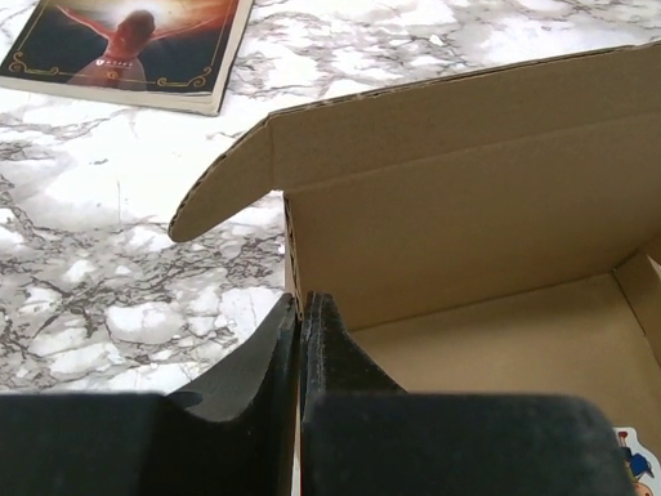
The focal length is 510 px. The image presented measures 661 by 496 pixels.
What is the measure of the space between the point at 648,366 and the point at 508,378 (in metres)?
0.077

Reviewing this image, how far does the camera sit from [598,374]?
0.859 feet

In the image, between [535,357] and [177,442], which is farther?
[535,357]

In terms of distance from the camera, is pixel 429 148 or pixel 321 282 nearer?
pixel 429 148

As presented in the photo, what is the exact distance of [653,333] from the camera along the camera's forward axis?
266mm

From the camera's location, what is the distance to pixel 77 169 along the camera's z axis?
302mm

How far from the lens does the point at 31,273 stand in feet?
0.888

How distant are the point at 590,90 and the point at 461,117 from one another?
3.8 centimetres

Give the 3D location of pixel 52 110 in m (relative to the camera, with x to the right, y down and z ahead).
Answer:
(-0.178, -0.088, 0.320)

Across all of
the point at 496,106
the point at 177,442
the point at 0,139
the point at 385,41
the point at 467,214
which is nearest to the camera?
the point at 177,442

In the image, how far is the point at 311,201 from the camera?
0.153 meters

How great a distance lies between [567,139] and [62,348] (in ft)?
0.808

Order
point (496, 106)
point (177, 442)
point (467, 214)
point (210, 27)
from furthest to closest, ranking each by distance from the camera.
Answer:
point (210, 27) → point (467, 214) → point (496, 106) → point (177, 442)

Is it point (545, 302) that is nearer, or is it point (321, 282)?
point (321, 282)

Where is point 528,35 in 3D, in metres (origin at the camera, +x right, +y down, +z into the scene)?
(0.151, -0.162, 0.380)

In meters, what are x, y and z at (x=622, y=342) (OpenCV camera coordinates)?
(0.157, 0.050, 0.270)

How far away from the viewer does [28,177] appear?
0.297 meters

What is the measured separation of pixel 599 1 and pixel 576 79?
344 mm

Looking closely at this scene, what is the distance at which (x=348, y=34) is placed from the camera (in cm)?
36.8

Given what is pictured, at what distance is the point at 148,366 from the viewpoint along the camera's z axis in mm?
253

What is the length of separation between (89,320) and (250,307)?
0.273 ft

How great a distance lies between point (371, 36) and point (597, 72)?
260mm

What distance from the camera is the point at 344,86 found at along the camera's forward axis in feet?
1.130
